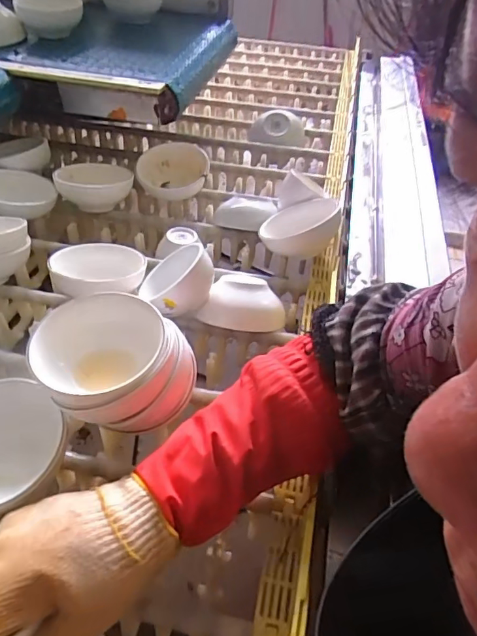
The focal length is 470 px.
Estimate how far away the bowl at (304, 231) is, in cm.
65.7
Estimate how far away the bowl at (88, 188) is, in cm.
74.7
